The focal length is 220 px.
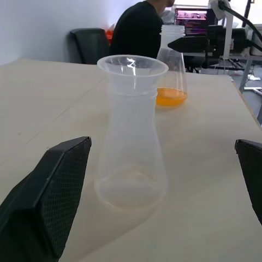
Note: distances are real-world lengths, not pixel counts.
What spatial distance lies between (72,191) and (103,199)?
156 mm

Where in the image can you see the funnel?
(132, 66)

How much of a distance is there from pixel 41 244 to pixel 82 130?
0.307m

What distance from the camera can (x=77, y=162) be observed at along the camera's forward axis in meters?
0.085

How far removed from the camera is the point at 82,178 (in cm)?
9.1

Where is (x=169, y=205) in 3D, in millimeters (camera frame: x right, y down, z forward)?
(40, 77, 219)

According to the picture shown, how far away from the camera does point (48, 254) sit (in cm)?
6.5

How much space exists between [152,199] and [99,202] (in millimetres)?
55

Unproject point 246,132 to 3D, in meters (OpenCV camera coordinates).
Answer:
(0.200, 0.002, 0.357)

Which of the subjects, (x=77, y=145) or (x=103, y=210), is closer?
(x=77, y=145)

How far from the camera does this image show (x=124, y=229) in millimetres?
197

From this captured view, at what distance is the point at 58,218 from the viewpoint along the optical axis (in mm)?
68

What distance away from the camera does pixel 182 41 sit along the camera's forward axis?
0.342m

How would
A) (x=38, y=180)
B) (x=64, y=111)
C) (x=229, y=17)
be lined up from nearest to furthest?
1. (x=38, y=180)
2. (x=229, y=17)
3. (x=64, y=111)

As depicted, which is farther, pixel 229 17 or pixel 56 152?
pixel 229 17

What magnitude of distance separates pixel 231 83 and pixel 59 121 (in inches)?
19.16

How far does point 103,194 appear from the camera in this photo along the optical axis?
23.2cm

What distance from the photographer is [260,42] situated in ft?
1.064
